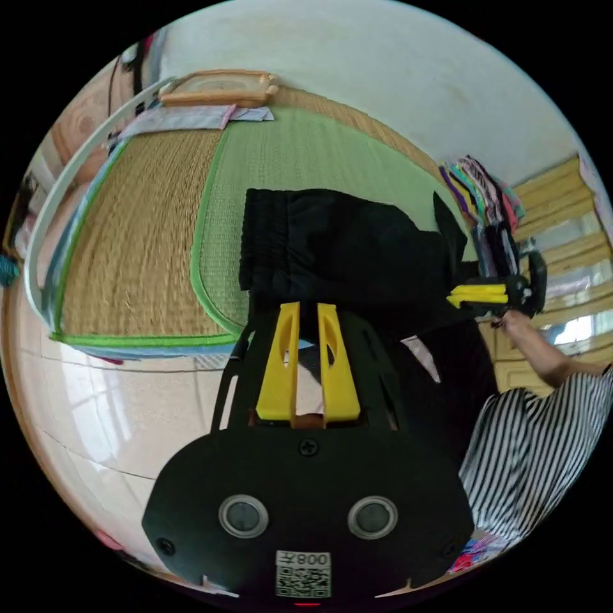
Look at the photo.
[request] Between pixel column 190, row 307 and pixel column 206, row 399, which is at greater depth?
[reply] pixel column 206, row 399
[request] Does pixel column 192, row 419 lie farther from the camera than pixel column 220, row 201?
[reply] Yes
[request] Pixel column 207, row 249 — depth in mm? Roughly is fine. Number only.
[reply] 288
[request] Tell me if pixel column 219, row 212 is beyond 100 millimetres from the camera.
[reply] Yes
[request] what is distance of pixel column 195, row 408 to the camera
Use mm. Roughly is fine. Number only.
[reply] 788
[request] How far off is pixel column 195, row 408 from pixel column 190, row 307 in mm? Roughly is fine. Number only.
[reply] 862
